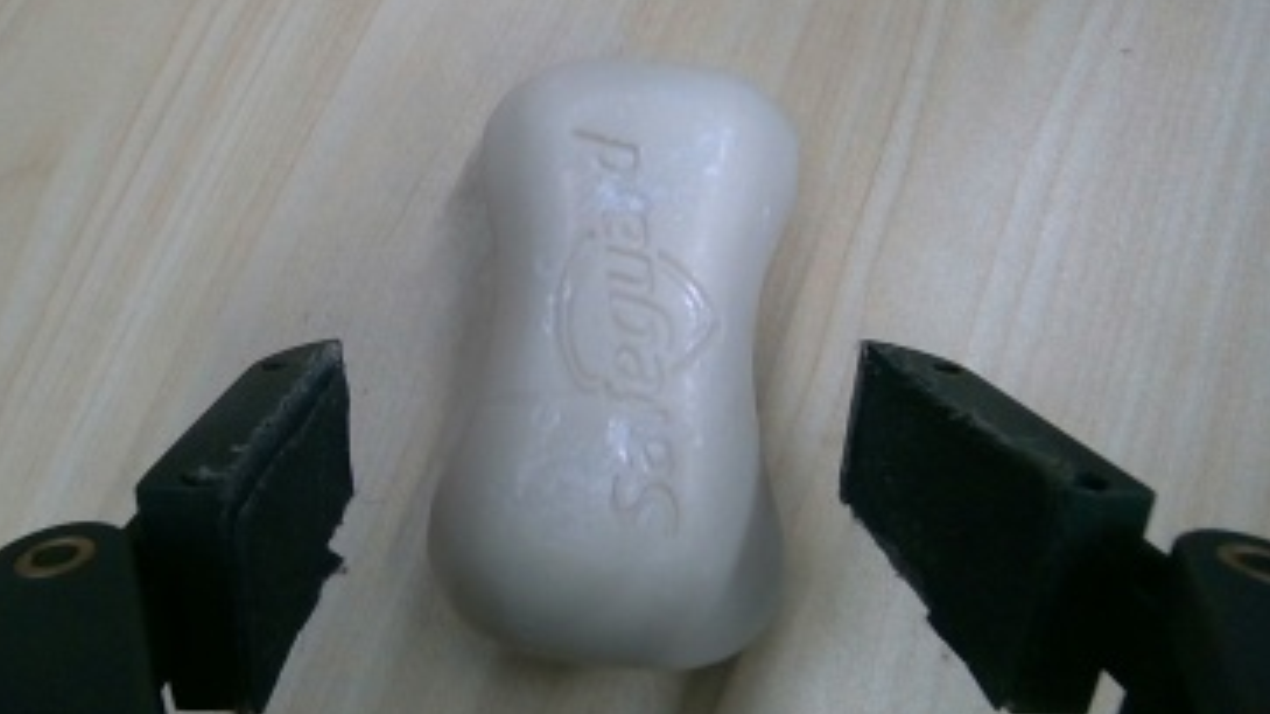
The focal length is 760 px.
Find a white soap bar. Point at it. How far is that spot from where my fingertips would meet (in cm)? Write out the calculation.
Where the fingertips would meet: pixel (596, 393), depth ≈ 11.4 cm
White soap bar: pixel (600, 523), depth ≈ 10.0 cm
Forward = object depth − fingertip depth = 10.0 − 11.4 = -1.4 cm
Right of the fingertips ≈ -0.1 cm
Down from the fingertips ≈ 1.6 cm
Straight-line distance = √(forward² + right² + down²) = √((-1.4)² + (-0.1)² + 1.6²) = 2.1 cm
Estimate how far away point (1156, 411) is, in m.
0.126
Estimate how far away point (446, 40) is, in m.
0.153
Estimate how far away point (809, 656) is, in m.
0.123
